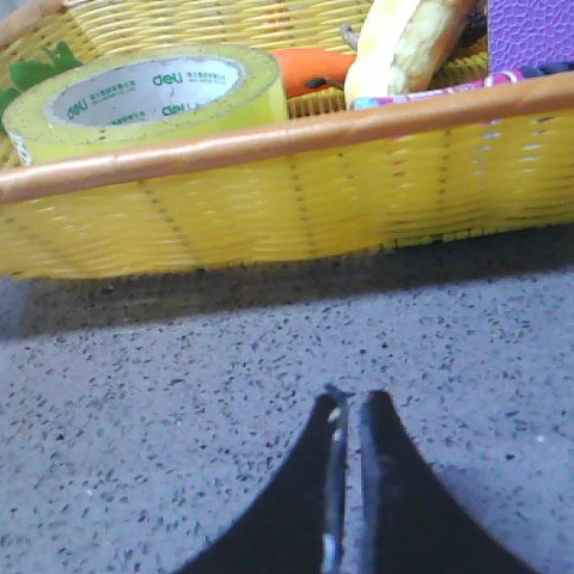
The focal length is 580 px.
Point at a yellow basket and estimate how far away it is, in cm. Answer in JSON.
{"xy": [319, 179], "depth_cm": 17.7}
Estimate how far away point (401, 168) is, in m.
0.177
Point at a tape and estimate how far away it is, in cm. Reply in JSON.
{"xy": [152, 98], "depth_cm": 28.9}
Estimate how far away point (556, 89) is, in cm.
15.7
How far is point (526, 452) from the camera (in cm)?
15.5
